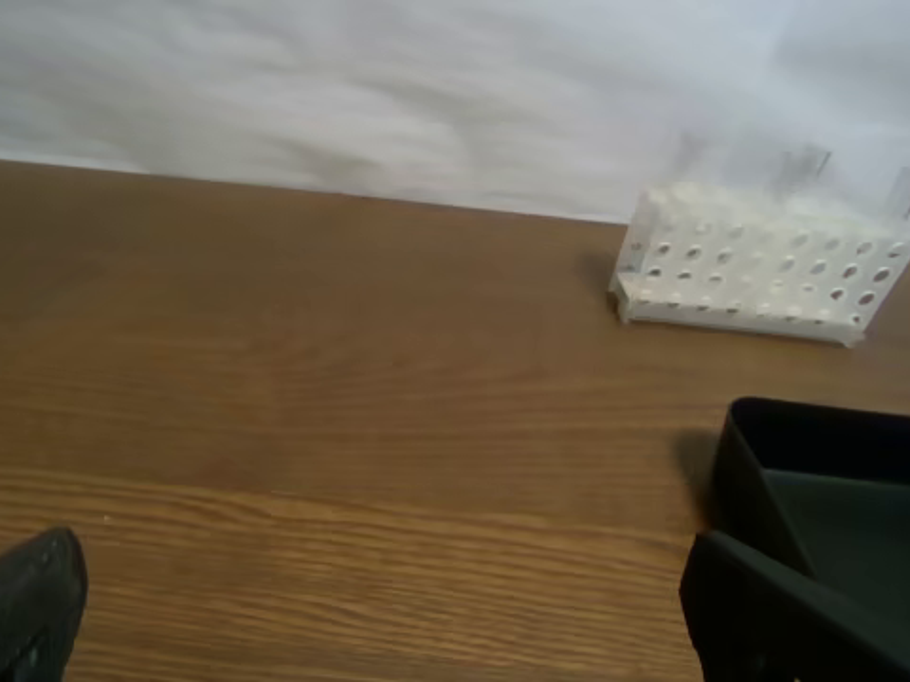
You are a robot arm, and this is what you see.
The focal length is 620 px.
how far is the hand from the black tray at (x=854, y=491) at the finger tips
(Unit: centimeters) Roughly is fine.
34
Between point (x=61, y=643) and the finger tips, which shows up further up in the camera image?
the finger tips
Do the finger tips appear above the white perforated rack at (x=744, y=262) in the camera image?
no
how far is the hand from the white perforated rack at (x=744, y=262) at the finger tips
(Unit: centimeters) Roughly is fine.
42
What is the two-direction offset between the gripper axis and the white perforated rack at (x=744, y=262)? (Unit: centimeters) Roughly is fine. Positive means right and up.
[24, -6]
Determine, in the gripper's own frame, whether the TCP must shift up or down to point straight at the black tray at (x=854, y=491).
down
